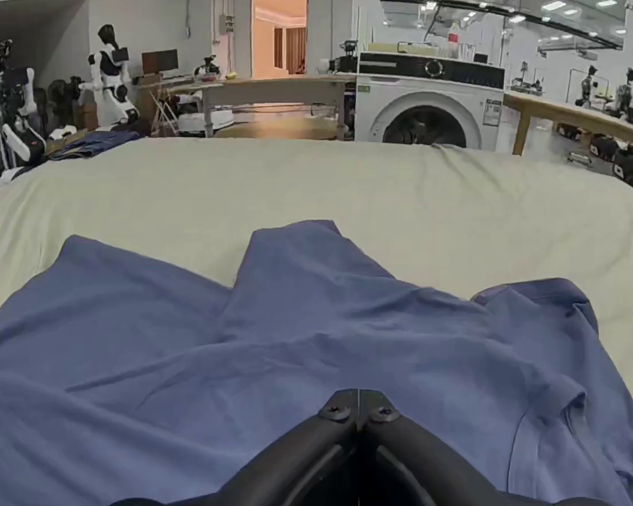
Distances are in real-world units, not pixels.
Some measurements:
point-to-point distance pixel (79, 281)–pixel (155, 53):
215.3 in
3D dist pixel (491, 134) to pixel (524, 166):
20.6 in
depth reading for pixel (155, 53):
163.1 in
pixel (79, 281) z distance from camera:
12.9 in
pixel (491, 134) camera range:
43.5 in
